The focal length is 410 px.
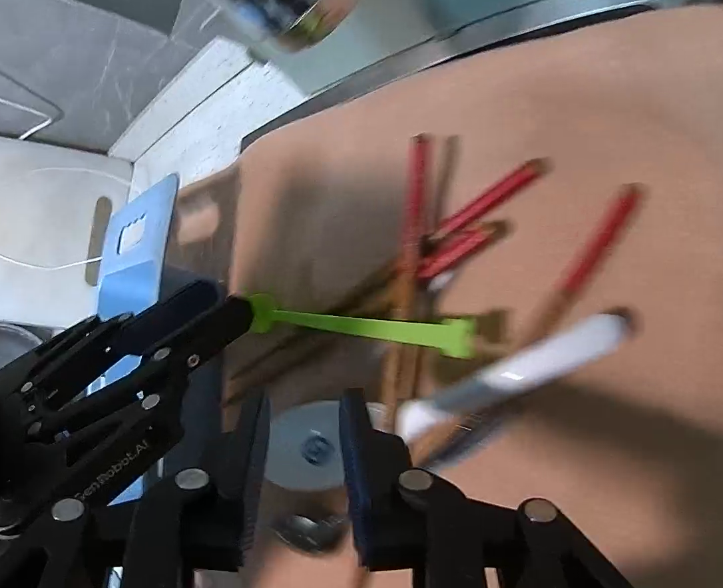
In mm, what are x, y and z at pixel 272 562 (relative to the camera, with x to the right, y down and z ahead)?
(-50, 168, 213)

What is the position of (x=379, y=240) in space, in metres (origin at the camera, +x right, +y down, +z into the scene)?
(0.009, -0.026, 0.198)

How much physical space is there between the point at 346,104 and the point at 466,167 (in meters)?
0.10

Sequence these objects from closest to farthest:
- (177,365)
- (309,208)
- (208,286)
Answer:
1. (177,365)
2. (208,286)
3. (309,208)

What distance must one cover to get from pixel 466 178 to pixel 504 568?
14.6cm

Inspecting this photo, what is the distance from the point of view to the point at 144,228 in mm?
283

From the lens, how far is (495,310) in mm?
154

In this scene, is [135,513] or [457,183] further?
[457,183]

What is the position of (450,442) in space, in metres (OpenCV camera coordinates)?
(0.037, 0.059, 0.156)

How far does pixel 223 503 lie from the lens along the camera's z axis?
0.07 meters

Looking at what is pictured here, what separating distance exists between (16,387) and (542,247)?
0.23 m

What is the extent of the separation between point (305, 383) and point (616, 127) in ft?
0.63

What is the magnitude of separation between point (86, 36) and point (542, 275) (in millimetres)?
460

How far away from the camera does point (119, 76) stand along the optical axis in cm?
37.4

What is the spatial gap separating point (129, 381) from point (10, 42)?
44.1cm

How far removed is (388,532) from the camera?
7.2 cm

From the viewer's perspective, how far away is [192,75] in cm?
38.1

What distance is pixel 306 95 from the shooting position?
29.6 cm

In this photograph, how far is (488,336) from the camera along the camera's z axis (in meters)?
0.15

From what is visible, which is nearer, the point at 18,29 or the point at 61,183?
the point at 18,29

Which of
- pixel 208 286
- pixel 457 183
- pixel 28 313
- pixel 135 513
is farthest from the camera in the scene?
pixel 28 313

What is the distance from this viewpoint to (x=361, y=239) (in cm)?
20.5

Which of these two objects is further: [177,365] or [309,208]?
[309,208]
